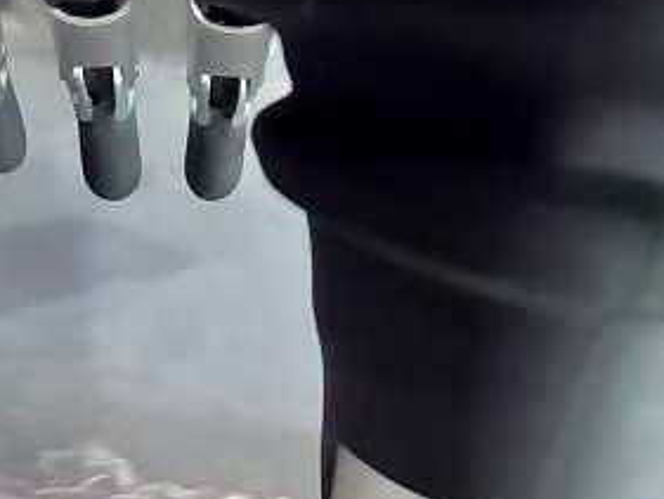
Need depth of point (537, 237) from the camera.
Around 0.053 m.
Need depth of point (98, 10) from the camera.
Around 0.134 m.
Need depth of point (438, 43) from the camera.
Around 0.052 m.
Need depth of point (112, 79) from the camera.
Around 0.154 m.
